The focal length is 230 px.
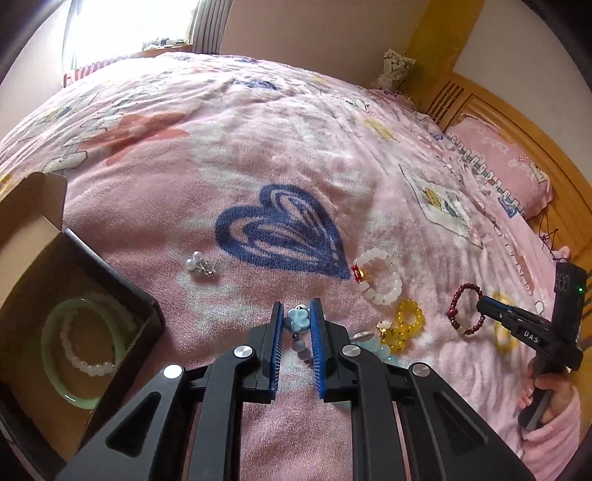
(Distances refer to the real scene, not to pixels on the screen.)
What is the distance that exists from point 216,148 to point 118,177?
0.400 feet

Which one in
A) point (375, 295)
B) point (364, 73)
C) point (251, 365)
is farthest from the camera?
point (364, 73)

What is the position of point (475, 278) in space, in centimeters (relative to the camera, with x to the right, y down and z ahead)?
(27.3, 3.6, 26.3)

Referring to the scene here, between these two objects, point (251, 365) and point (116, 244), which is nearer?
point (251, 365)

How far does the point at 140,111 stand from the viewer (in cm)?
26.1

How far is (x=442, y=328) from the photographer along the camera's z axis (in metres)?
0.20

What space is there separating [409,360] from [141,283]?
228 millimetres

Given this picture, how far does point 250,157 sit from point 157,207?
12.7 cm

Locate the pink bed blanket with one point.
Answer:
[281, 148]

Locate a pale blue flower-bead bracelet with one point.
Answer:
[298,321]

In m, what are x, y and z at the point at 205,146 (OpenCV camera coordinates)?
(-0.108, -0.132, 0.240)

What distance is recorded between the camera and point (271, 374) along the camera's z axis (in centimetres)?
7.1

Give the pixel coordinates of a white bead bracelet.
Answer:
[87,368]

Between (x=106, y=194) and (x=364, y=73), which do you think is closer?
(x=106, y=194)

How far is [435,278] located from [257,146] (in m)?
0.28

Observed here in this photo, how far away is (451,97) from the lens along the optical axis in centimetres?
95.6

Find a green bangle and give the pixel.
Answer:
[56, 370]

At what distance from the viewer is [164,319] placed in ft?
0.42

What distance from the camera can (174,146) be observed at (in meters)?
0.22

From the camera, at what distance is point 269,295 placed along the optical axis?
16.7 cm

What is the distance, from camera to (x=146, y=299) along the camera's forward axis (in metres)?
0.10
